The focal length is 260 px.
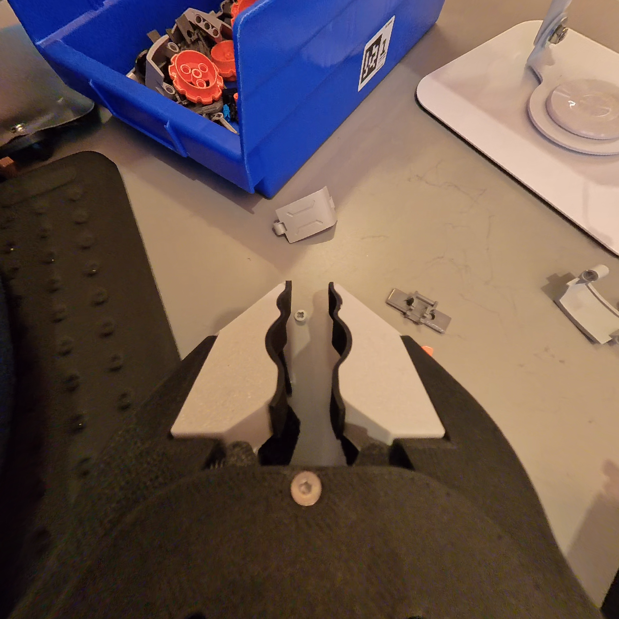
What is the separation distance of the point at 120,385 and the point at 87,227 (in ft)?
0.369

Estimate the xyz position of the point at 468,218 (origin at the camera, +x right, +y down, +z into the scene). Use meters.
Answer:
(0.112, -0.064, 0.184)

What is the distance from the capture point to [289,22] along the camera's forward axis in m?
0.115

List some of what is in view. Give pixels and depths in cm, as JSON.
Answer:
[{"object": "blue bin", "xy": [301, 110], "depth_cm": 16.1}]

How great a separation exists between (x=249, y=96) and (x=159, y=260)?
12.1 centimetres

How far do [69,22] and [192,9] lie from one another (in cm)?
9.5

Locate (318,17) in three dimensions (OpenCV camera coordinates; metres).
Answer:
(0.004, -0.143, 0.127)

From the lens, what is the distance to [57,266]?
0.164 metres

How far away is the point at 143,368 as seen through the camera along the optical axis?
0.469ft

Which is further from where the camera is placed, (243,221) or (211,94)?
(211,94)

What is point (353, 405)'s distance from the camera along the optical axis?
0.069 meters

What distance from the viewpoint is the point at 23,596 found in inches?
4.32

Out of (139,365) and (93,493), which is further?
(139,365)

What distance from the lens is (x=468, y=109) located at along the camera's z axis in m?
0.213

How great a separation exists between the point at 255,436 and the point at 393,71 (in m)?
0.318

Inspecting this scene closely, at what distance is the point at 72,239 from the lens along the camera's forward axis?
170mm

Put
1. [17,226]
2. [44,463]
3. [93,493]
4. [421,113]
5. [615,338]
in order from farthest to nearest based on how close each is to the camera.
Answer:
[421,113]
[17,226]
[615,338]
[44,463]
[93,493]

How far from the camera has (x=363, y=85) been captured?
0.688 feet
